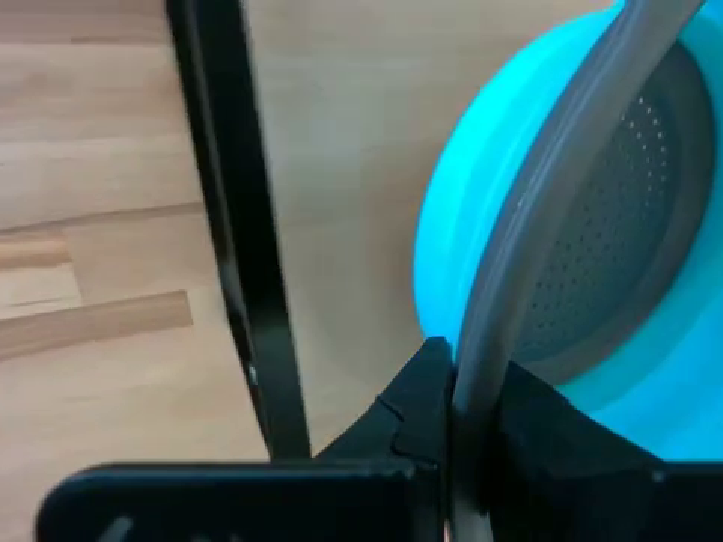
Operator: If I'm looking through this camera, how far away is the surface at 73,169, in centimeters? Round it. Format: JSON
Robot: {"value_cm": 26}
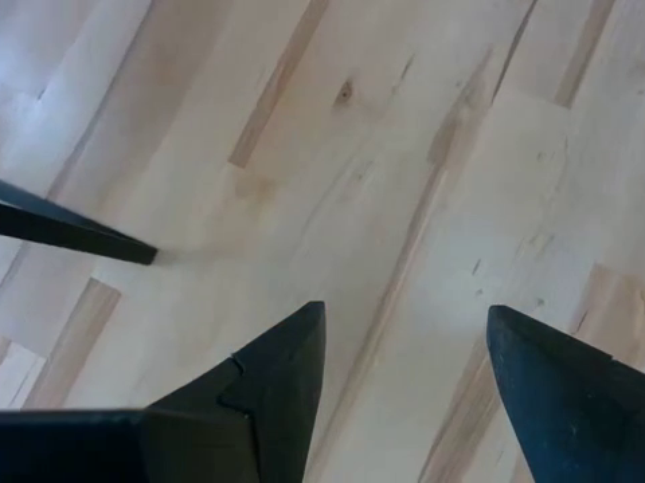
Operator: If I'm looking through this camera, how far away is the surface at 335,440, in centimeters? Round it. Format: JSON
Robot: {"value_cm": 23}
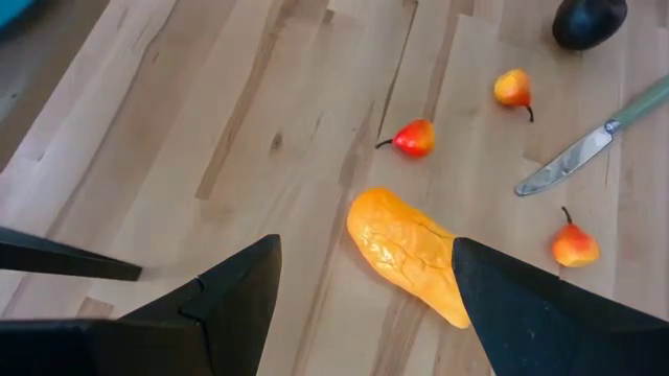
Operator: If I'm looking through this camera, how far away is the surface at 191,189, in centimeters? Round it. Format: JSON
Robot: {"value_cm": 28}
